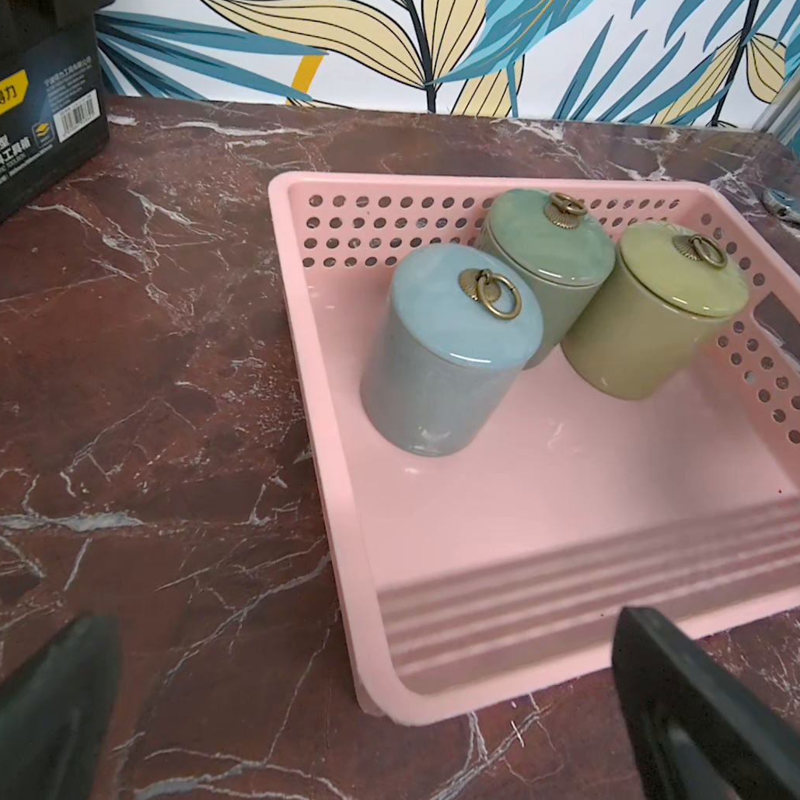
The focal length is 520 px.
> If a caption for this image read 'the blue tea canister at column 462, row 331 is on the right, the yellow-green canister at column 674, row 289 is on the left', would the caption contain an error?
Yes
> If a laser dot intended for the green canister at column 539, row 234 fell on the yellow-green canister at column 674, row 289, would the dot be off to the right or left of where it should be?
Right
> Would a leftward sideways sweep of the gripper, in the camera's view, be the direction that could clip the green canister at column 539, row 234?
No
